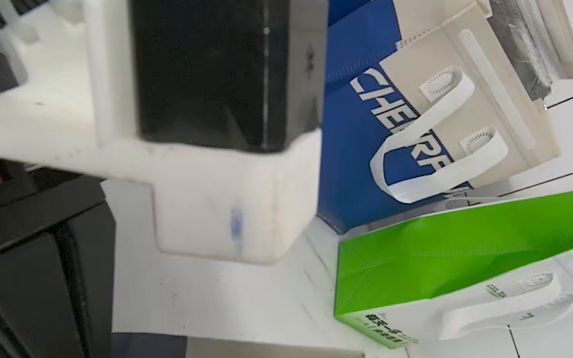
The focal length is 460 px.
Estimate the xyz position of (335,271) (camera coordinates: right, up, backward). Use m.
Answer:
(0.060, -0.112, -0.580)

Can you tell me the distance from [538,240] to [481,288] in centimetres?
6.4

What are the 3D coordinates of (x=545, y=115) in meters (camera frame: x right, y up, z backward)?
(0.244, 0.054, -0.450)

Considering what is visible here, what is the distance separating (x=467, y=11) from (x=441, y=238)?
0.718 ft

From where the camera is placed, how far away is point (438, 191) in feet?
1.57

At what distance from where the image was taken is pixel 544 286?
1.371 feet

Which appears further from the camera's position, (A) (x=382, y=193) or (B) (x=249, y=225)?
(A) (x=382, y=193)

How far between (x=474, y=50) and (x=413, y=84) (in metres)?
0.05

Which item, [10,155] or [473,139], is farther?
[473,139]

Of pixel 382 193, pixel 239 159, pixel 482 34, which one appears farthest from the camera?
pixel 382 193

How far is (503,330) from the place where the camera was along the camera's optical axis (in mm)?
604

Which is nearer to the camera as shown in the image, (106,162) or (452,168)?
(106,162)

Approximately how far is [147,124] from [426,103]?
0.38 meters

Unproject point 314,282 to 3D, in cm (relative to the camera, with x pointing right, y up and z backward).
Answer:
(3.1, -11.8, -54.1)

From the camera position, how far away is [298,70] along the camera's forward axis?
82 millimetres

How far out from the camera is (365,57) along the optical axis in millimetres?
434

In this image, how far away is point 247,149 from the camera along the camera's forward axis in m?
0.08

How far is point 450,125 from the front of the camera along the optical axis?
43.9cm

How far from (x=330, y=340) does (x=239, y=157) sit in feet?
1.60

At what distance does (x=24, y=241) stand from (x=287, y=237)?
0.255ft

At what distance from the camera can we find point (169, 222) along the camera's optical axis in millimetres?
86

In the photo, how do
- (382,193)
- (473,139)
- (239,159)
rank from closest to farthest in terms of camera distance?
(239,159)
(473,139)
(382,193)

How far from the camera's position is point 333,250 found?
0.59m
